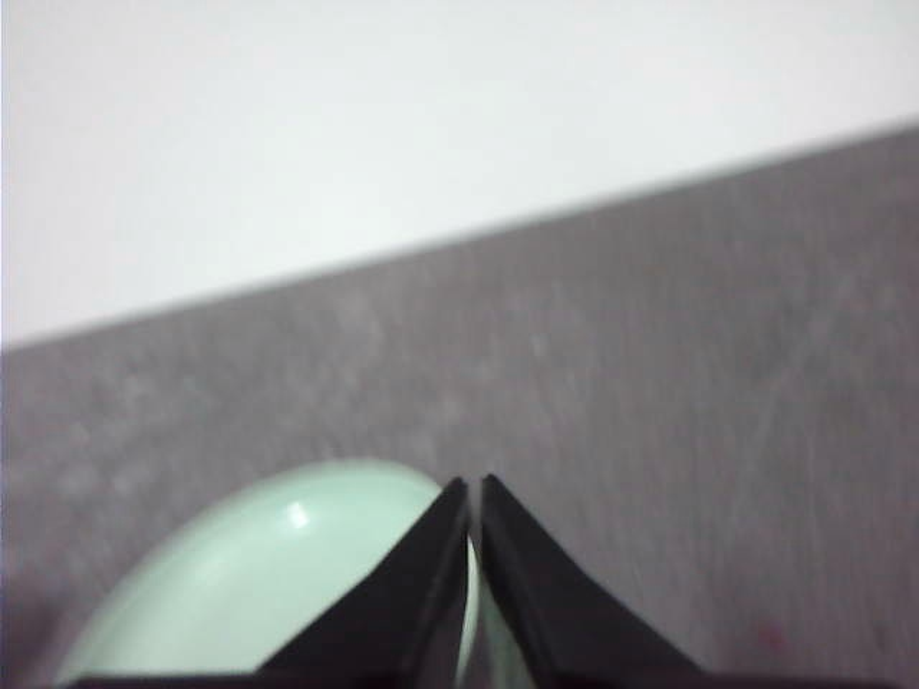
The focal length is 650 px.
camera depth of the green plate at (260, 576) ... 35.4 centimetres
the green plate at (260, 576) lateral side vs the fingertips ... left
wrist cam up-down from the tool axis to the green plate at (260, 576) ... down: 17.5 centimetres
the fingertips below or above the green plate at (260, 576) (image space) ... above
